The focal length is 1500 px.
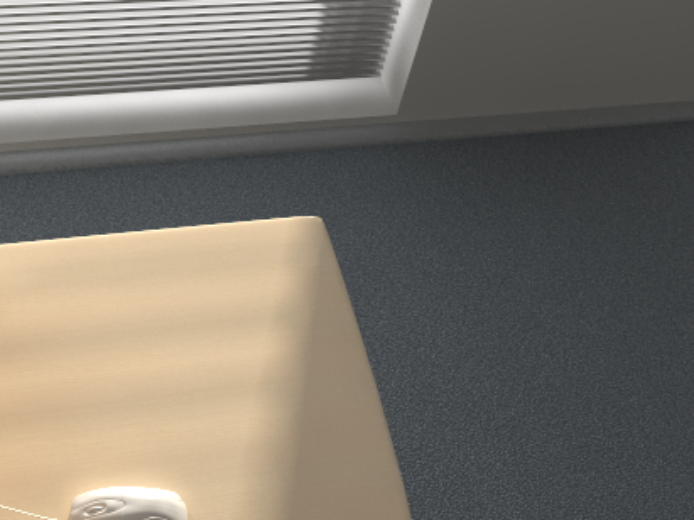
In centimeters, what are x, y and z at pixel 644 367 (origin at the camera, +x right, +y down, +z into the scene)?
(53, 19, 270)

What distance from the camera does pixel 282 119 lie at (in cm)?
285

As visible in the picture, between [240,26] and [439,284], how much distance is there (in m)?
0.59

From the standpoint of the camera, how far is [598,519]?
248 cm

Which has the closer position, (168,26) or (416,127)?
(168,26)

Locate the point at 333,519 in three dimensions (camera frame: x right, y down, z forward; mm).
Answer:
(-14, 261, 1530)

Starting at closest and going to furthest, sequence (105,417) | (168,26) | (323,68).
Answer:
(105,417) → (168,26) → (323,68)

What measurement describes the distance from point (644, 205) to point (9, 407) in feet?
5.65

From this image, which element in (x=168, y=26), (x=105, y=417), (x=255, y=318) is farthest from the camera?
(x=168, y=26)

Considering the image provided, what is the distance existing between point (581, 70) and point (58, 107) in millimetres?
1029

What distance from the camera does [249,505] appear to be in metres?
1.52

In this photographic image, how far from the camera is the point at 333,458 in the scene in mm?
1576

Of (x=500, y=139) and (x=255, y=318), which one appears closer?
(x=255, y=318)

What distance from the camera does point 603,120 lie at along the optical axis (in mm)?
3077

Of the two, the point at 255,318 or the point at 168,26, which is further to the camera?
the point at 168,26

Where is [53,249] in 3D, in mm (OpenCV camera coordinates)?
(-329, -13, 1677)

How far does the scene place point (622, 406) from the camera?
2.63 m

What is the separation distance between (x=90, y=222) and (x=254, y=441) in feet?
3.87

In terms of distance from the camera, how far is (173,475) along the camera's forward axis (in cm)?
152

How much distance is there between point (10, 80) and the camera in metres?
2.64

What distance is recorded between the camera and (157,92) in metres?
2.83

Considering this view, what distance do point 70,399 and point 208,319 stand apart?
184mm

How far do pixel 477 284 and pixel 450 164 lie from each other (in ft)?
0.97
